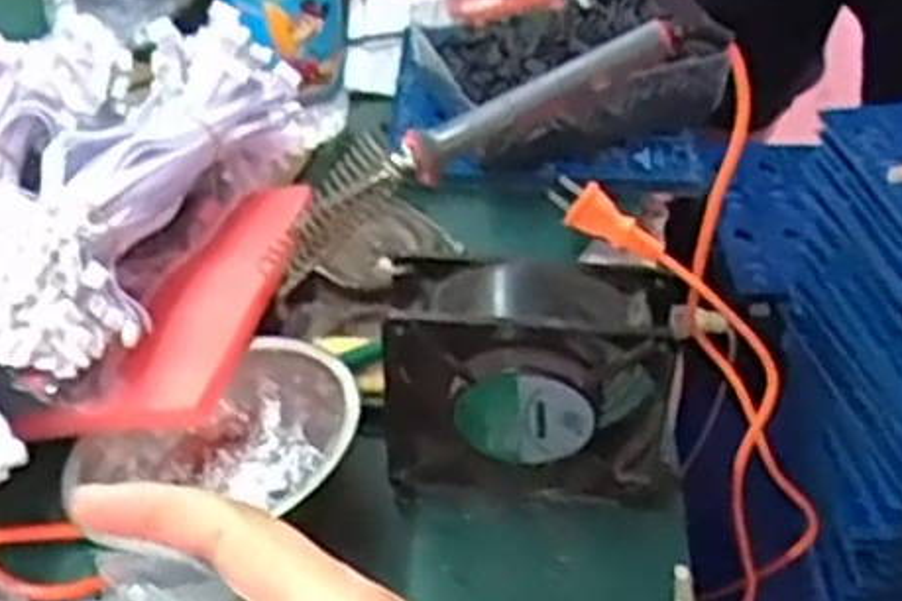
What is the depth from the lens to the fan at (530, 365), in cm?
51.7
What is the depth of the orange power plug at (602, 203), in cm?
66.4
